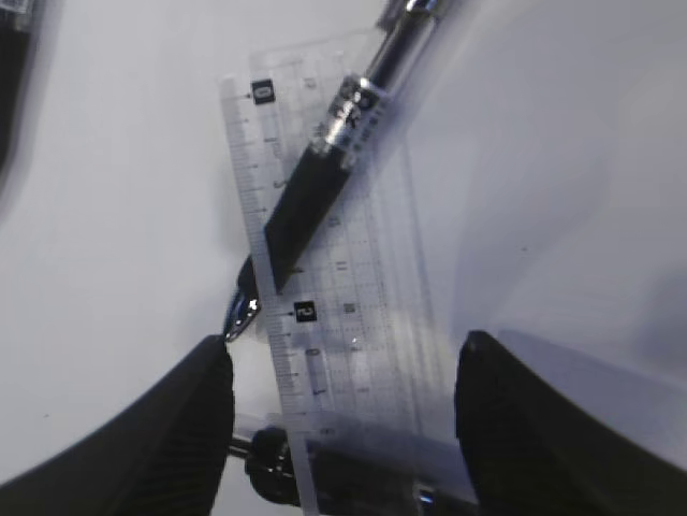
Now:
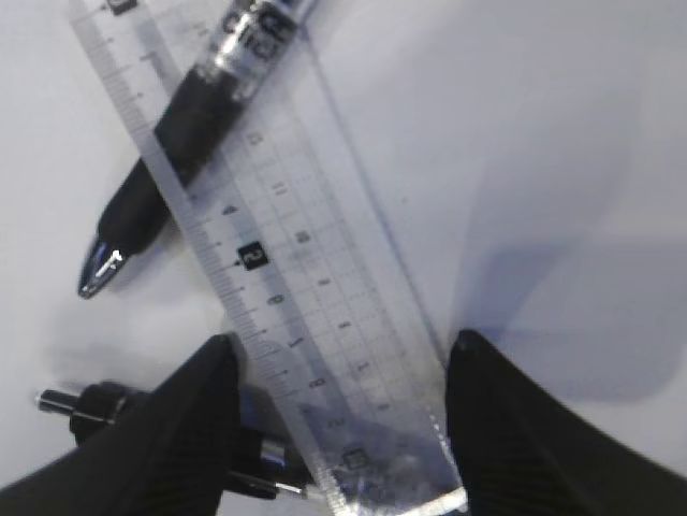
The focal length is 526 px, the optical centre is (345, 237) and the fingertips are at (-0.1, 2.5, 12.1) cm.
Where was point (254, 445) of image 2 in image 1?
[391, 481]
